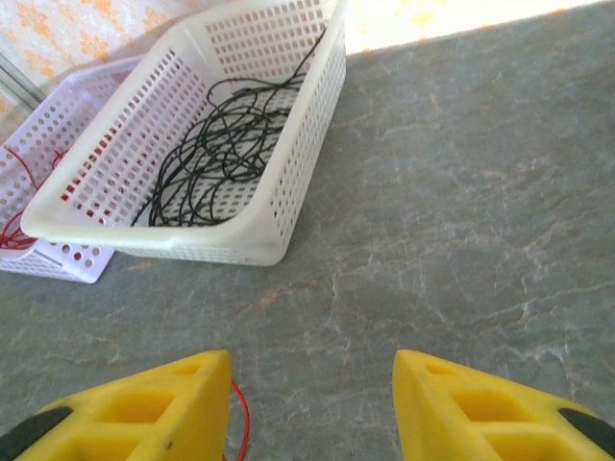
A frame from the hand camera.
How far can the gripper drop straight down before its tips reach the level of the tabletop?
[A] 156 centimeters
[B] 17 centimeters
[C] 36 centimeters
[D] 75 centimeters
B

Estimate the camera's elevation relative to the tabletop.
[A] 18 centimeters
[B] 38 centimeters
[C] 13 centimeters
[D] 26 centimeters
D

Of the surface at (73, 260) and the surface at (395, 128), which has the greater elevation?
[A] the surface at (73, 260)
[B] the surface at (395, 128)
A

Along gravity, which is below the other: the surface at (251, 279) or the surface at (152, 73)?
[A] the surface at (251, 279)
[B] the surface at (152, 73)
A

